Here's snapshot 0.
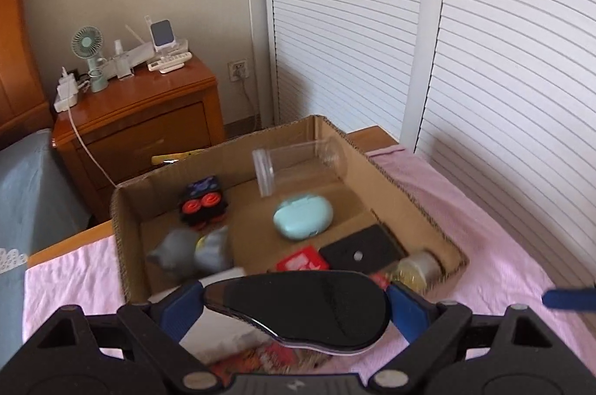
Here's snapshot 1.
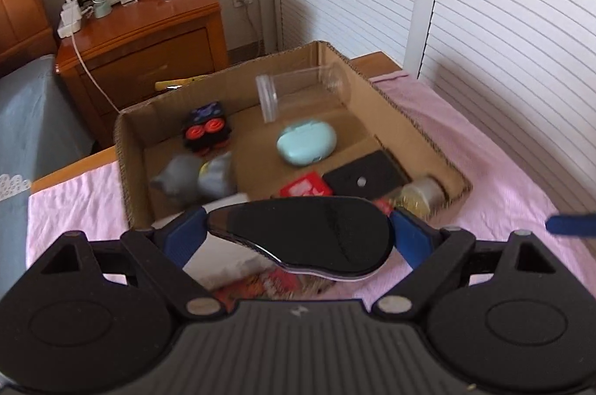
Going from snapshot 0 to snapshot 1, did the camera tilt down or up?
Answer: Down.
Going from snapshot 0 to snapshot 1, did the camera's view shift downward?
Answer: Yes.
